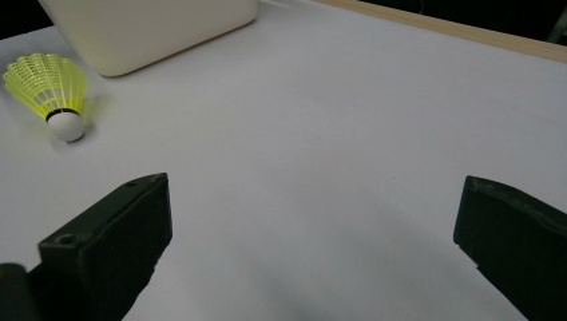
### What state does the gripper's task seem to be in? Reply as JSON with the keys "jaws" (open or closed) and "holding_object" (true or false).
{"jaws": "open", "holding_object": false}

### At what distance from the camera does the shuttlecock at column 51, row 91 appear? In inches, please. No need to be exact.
10

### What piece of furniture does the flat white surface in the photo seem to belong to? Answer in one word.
Table

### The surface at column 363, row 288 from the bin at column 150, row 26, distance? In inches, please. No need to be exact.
14

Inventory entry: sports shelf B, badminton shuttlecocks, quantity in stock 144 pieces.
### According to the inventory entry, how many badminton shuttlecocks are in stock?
There are 144 pieces in stock.

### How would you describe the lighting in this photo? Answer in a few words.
Dim, with soft shadows

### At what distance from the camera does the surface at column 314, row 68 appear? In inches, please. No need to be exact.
13

